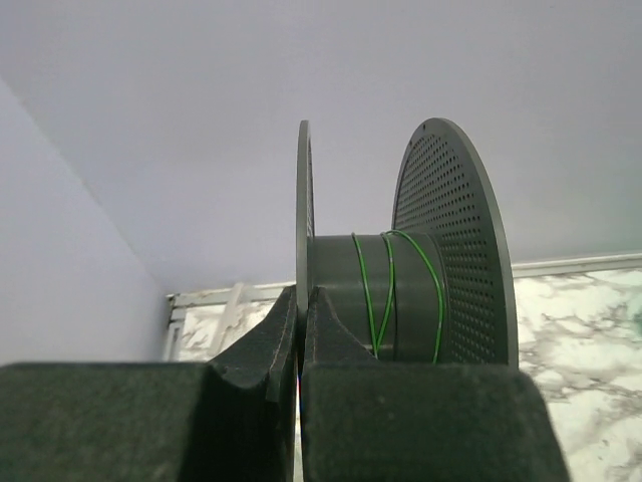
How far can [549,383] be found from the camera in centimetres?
61.1

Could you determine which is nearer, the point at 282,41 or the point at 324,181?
the point at 282,41

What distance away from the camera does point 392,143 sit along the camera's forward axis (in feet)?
1.732

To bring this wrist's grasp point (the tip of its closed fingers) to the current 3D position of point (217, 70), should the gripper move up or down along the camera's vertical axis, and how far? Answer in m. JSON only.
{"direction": "up", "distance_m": 0.214}

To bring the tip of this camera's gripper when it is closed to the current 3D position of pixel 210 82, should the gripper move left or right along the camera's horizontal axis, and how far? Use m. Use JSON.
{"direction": "left", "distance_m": 0.124}

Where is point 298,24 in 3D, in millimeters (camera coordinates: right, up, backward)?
(-27, 229, -404)

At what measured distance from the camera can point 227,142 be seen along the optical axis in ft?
1.677

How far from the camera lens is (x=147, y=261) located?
0.692 metres

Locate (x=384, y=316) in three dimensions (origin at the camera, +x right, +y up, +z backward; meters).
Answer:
(0.027, -0.031, -0.174)

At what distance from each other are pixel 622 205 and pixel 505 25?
0.428 m

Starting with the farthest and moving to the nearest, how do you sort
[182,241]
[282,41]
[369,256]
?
1. [182,241]
2. [282,41]
3. [369,256]

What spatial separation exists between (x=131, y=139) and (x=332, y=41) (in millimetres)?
279

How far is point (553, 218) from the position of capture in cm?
67.0

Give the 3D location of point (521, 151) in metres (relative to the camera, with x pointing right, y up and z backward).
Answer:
(0.277, 0.133, -0.550)

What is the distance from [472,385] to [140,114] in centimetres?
52.7

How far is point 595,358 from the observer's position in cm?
63.0

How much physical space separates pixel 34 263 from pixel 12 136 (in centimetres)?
14.2

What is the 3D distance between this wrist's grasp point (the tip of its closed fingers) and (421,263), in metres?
0.063

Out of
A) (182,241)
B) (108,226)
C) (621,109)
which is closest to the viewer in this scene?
(621,109)

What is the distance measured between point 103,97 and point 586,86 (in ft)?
1.900

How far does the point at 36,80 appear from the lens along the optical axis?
0.432 metres

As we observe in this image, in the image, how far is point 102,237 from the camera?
57.9cm

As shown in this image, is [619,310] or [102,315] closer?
[102,315]

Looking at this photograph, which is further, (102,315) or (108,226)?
(108,226)

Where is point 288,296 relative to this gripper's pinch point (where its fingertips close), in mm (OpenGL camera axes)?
(-5, 2, 19)

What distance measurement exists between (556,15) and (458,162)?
0.374m

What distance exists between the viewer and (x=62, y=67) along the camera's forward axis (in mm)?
424
